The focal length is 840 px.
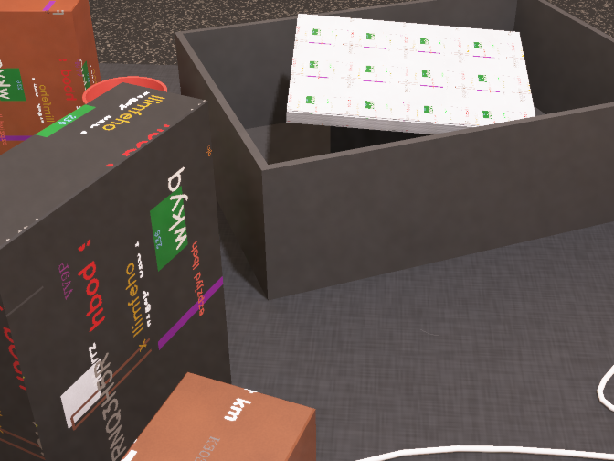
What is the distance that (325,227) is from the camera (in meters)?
0.66

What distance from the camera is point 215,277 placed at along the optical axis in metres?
0.53

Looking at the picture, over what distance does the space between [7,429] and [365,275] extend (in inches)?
13.78

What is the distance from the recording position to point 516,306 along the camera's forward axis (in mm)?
669

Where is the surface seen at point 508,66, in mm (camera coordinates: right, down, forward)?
(188, -153, 785)

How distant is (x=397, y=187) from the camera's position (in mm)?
664

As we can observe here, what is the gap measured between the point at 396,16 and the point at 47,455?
2.122 feet

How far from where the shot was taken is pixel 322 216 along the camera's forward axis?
654 millimetres

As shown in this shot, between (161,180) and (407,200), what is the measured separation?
0.904ft

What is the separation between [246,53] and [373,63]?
16.5cm

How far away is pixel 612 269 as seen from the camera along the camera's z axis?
70.9cm

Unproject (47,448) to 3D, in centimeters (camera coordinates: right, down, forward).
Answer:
(-12.8, 10.7, 41.7)

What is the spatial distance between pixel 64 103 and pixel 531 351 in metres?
0.51

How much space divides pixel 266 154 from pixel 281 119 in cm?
7.3

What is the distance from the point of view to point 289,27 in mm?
881

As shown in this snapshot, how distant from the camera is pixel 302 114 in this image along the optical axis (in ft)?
2.38

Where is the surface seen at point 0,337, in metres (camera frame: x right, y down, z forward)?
(-0.137, 0.048, 0.378)

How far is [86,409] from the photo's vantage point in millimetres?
438
